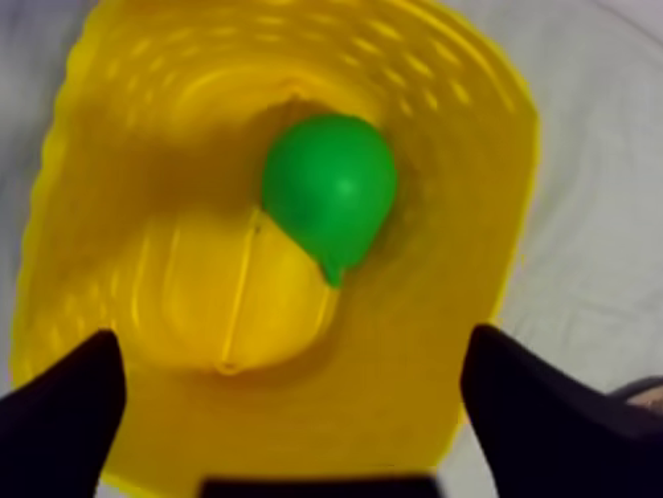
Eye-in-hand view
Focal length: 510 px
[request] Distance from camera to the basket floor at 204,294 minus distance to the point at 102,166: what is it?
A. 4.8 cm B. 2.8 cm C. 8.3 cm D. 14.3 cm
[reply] C
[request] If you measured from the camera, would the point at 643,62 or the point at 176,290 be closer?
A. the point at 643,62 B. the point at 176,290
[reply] B
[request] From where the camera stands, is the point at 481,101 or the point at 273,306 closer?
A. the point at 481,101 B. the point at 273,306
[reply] A
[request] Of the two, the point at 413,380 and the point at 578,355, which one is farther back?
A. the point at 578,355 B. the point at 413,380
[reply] A
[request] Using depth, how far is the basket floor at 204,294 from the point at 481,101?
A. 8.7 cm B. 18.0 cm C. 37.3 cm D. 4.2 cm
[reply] B
